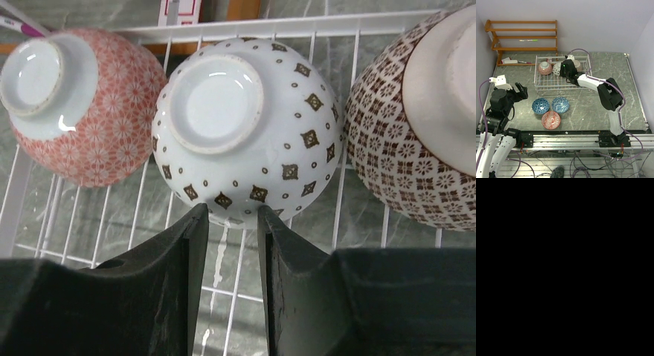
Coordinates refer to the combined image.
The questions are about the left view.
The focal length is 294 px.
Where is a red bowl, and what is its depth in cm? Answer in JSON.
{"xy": [78, 104], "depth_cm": 16.9}
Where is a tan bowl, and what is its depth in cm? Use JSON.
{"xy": [416, 126], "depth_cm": 11.7}
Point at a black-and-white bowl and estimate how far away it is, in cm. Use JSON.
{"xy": [245, 126], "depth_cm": 12.9}
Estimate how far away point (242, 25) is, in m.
0.19
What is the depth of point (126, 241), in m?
0.25
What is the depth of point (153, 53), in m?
0.23
